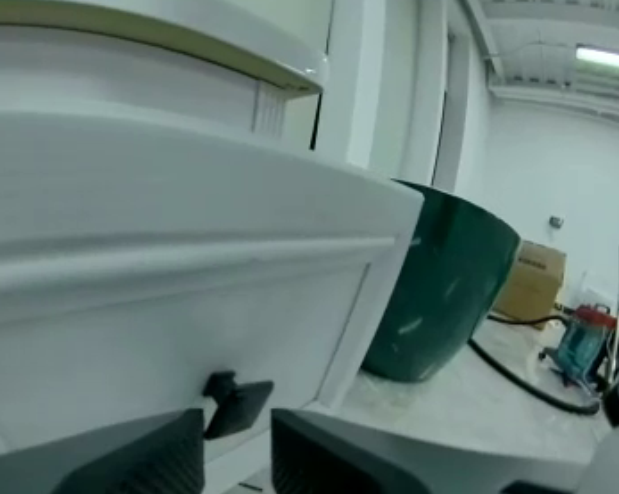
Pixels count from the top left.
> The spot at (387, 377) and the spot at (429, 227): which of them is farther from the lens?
spot at (387, 377)
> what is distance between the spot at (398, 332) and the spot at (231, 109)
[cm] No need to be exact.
82
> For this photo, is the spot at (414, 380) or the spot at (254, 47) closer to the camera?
spot at (254, 47)
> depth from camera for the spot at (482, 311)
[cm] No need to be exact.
76
